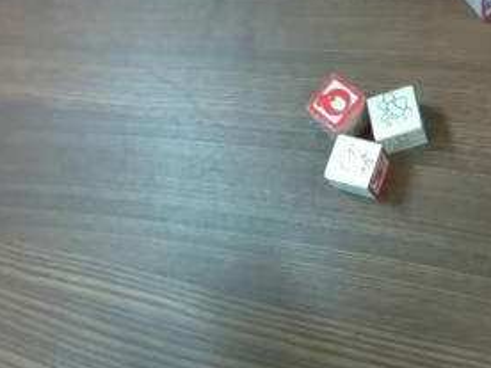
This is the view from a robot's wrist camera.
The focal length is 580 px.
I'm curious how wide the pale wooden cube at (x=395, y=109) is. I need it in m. It's about 0.029 m across.
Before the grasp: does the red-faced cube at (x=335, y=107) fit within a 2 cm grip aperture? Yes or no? No
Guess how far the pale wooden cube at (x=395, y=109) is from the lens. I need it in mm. About 360 mm.
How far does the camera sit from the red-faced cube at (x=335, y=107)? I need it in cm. I'd estimate 37.2 cm.
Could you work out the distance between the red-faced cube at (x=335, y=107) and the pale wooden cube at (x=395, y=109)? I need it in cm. It comes to 4.0 cm.
